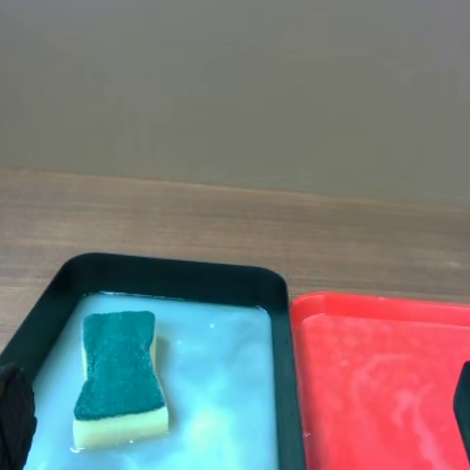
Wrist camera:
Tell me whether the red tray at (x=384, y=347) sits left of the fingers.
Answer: No
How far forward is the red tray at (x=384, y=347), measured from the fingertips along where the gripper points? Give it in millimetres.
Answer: 206
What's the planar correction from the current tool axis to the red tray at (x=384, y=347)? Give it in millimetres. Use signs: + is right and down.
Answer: 117, 167
